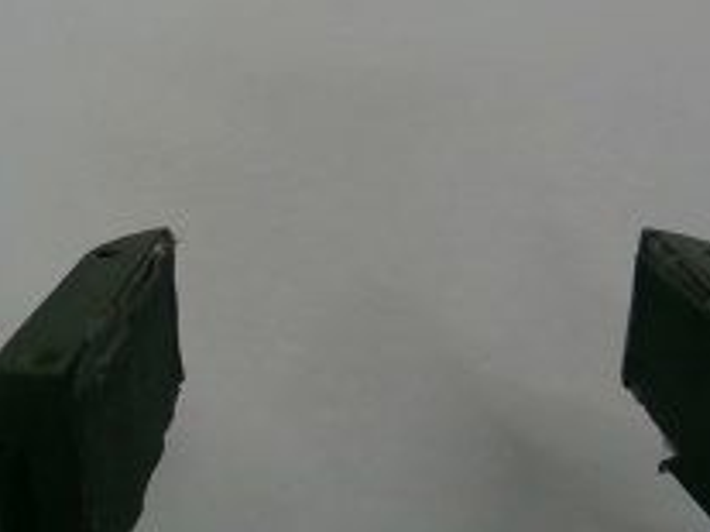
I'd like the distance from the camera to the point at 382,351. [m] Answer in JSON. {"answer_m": 0.14}
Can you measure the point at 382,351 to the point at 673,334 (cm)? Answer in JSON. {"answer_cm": 6}
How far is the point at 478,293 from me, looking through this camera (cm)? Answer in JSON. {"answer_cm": 14}
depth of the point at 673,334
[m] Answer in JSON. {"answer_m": 0.09}
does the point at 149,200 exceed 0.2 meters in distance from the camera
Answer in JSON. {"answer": false}
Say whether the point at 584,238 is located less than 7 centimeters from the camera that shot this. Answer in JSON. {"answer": false}
